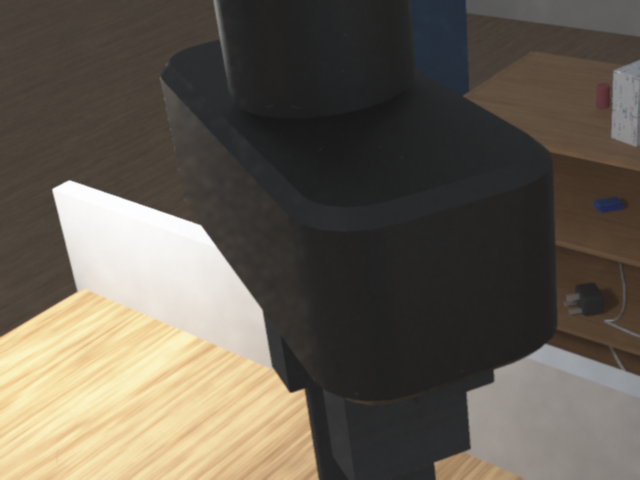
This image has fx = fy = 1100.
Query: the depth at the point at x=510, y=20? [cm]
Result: 402.8 cm
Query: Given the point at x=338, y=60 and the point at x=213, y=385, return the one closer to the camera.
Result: the point at x=338, y=60
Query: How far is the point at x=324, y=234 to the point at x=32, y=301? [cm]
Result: 249.2 cm
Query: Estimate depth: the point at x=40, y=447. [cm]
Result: 85.8 cm
